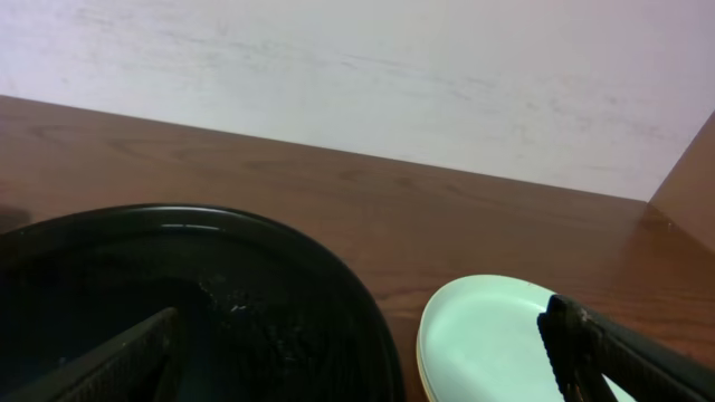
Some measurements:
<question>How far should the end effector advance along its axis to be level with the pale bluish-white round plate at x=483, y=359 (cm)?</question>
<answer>14.2</answer>
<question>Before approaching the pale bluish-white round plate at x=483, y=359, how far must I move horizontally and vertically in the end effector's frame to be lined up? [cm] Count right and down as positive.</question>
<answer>(10.4, 16.9)</answer>
